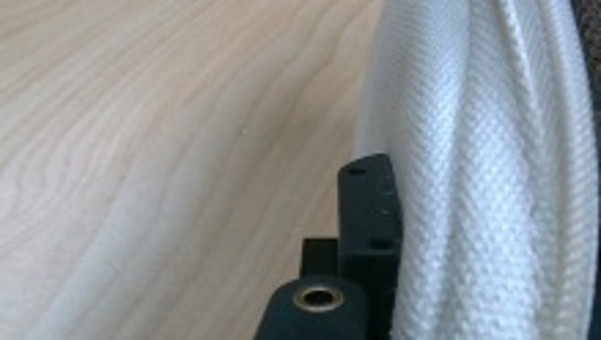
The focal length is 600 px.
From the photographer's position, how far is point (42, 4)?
27.6 centimetres

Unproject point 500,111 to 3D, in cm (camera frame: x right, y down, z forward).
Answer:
(2.8, -0.8, 8.1)

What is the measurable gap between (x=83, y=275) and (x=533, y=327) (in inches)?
6.60

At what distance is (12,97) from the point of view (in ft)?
0.790

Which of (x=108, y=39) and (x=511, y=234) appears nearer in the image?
(x=511, y=234)

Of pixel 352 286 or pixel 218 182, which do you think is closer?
pixel 352 286

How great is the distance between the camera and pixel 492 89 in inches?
3.28

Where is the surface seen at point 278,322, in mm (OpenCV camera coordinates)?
(-3, 19, 74)

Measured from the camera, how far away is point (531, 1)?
0.087 meters

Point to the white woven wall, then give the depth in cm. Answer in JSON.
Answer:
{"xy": [478, 168], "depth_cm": 7.8}

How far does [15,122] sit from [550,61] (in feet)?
0.678

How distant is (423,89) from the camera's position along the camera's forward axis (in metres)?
0.089

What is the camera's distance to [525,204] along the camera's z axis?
0.243 ft

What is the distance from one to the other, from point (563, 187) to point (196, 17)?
9.84 inches

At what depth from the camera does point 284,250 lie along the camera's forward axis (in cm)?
22.5

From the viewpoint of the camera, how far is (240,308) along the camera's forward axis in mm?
206

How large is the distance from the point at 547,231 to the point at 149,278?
16.0 centimetres

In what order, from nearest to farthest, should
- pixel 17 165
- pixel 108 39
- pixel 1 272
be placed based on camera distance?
pixel 1 272 < pixel 17 165 < pixel 108 39
